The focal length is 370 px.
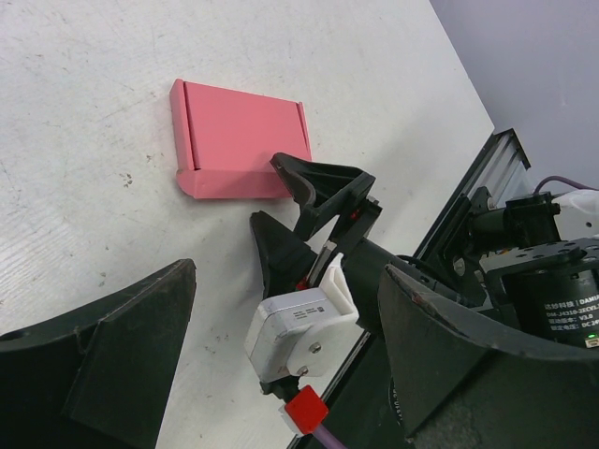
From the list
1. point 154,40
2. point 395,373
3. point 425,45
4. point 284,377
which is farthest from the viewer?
point 425,45

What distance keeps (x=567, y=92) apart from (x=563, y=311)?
2.038 feet

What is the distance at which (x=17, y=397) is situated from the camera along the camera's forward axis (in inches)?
2.26

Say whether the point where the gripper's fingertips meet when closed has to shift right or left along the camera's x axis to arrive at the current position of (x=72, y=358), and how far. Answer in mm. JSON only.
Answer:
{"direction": "left", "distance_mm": 38}

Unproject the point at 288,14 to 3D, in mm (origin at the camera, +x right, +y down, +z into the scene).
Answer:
(-10, -251, 428)

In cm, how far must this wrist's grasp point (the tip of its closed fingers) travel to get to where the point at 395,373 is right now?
5.6

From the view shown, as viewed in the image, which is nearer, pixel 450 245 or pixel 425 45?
pixel 450 245

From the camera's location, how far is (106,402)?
3.27 inches

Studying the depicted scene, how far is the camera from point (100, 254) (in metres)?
0.266

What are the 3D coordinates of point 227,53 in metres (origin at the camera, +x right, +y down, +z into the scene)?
(-0.070, -0.175, 0.366)

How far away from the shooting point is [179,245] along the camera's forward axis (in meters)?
0.302

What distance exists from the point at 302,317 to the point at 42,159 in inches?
8.64

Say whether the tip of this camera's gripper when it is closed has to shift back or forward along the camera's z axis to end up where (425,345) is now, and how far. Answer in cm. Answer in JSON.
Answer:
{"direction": "back", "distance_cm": 5.6}

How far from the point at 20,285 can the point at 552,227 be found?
0.557 metres

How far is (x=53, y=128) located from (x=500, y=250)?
559 mm

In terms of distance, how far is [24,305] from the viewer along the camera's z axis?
0.235 m

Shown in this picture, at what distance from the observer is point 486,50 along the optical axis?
691 mm

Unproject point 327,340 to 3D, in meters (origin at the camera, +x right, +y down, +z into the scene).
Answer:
(0.014, 0.054, 0.177)

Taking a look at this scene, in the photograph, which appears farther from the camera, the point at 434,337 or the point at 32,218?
the point at 32,218

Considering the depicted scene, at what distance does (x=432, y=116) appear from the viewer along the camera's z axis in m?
0.575

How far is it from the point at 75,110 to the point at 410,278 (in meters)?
0.275

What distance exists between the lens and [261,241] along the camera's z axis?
1.024 ft

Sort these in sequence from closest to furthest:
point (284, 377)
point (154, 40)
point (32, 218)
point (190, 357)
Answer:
point (284, 377) < point (32, 218) < point (190, 357) < point (154, 40)

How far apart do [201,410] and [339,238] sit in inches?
7.02

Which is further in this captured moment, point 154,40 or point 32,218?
point 154,40

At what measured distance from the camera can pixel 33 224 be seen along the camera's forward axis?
0.246 meters

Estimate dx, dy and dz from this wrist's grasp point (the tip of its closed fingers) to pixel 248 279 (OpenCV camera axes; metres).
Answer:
(-0.039, 0.028, 0.184)
